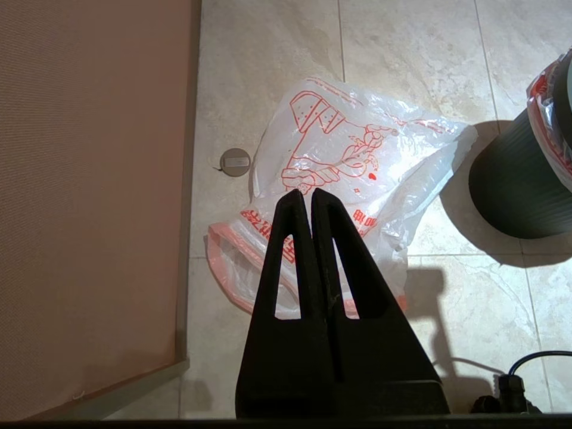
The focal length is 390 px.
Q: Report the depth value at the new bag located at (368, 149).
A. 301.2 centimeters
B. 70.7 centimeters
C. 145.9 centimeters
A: B.
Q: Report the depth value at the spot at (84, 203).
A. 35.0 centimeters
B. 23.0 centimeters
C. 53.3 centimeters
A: A.
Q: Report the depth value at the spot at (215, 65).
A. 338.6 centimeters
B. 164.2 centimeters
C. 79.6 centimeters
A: C.
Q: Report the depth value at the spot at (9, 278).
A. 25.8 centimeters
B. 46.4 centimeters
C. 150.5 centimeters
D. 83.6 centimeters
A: A.
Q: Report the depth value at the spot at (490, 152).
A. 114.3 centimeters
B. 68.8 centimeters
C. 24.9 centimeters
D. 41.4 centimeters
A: B.
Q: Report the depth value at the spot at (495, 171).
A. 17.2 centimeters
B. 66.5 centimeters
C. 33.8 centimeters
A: B.
